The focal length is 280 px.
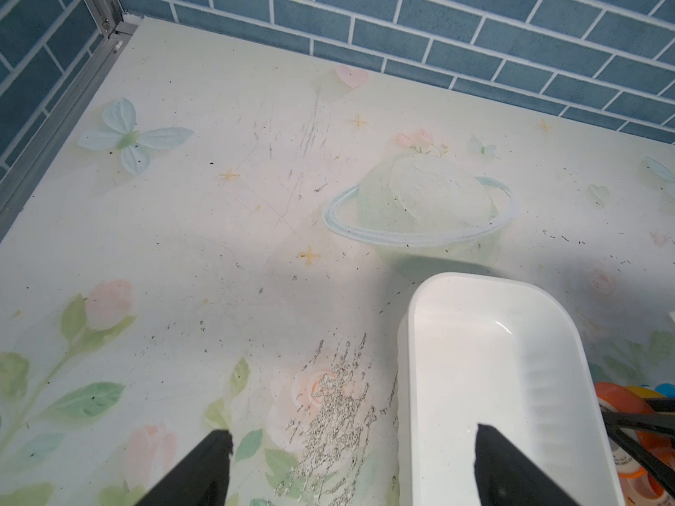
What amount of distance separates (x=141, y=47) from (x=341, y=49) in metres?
0.297

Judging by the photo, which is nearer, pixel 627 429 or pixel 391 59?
pixel 627 429

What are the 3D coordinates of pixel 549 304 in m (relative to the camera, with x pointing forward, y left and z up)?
(0.263, -0.206, -0.047)

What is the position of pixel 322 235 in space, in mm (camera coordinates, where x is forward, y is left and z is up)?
(338, 18, 17)

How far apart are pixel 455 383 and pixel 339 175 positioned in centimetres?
27.0

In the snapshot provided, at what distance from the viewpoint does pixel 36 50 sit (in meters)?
0.396

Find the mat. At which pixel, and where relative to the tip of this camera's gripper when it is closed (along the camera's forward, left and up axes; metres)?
(174, 262), offset (0.213, 0.174, 0.045)

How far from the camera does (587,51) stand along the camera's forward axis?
44.7 centimetres

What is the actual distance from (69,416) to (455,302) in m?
0.355

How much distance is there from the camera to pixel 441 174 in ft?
1.333

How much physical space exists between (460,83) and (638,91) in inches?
12.00

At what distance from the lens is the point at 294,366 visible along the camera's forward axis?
0.273 metres

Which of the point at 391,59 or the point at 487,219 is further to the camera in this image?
the point at 391,59

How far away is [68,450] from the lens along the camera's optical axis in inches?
8.95

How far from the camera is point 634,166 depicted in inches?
18.99

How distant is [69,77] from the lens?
43.6 cm

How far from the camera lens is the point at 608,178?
1.503ft

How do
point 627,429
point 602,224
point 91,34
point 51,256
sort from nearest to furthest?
1. point 627,429
2. point 51,256
3. point 602,224
4. point 91,34
